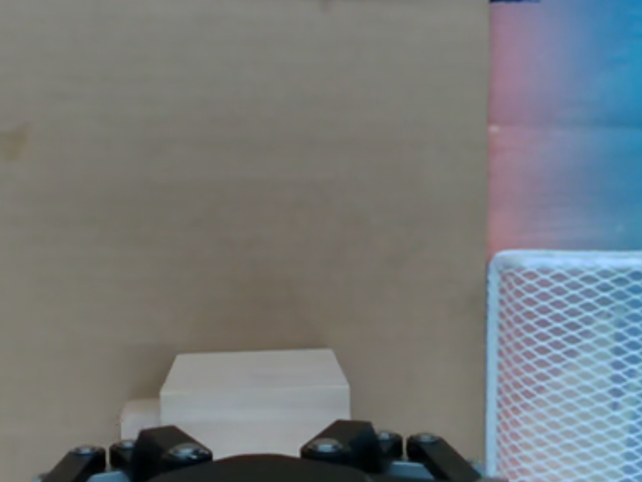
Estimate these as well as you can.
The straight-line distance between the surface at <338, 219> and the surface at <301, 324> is 4.4 centimetres.
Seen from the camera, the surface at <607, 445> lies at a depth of 33.5 centimetres.
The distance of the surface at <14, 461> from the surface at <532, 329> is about 21.1 centimetres.
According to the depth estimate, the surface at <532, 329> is 32.8 centimetres from the camera.
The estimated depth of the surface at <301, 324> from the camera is 31.6 centimetres.
